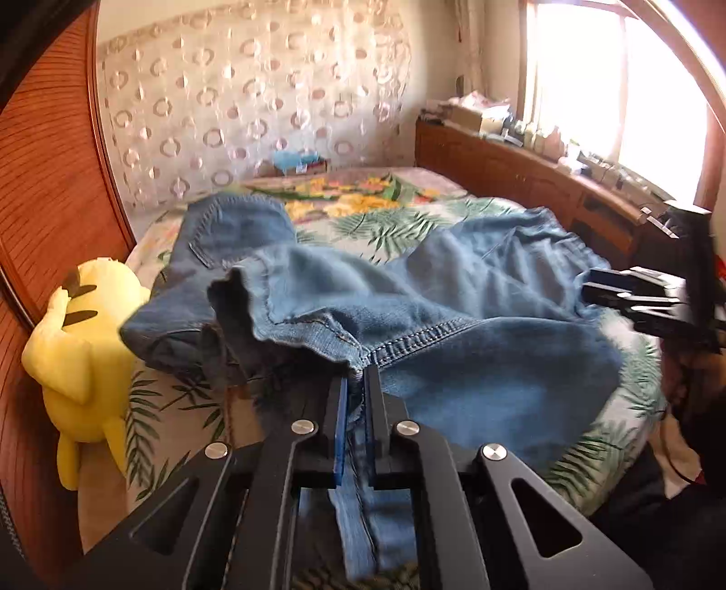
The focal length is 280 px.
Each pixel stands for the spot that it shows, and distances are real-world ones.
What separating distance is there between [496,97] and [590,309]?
2.099 metres

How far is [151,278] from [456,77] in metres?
2.486

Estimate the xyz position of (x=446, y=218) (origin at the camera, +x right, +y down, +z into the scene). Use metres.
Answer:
(0.147, -0.140, 0.426)

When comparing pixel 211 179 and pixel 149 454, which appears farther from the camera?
pixel 211 179

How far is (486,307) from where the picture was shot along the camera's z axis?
236mm

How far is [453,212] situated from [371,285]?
32.5cm

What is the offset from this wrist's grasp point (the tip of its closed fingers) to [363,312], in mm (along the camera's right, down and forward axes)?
(4, -31, 21)

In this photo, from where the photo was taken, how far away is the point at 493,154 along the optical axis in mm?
1413

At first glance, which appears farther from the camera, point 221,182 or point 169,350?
point 221,182

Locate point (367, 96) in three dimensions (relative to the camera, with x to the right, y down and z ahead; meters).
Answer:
(0.084, -1.498, 1.617)

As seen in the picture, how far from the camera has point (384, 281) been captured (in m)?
0.199

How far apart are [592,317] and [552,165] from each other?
146.8 centimetres

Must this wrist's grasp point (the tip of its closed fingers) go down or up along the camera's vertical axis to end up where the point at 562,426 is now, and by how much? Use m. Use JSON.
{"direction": "down", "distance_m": 0.053}

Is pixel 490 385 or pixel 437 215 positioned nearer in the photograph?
pixel 490 385

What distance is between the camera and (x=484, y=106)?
1456 mm

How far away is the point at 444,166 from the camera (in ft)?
5.957

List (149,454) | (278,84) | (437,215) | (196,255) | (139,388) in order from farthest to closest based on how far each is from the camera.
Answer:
(278,84) > (437,215) > (196,255) > (139,388) > (149,454)

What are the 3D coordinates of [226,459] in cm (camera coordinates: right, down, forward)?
(-3.4, 4.0, 6.0)

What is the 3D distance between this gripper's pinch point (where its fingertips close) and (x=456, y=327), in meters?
0.074

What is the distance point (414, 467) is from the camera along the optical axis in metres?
0.064

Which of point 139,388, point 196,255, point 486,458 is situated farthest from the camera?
point 196,255

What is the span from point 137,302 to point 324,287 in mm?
516

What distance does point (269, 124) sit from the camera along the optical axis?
5.094ft

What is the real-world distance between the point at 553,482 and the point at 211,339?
9.81 inches

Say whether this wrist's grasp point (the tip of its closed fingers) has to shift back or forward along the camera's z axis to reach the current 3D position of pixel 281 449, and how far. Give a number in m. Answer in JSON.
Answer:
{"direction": "back", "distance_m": 0.065}

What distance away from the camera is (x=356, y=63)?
56.02 inches

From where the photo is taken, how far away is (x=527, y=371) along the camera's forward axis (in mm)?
167
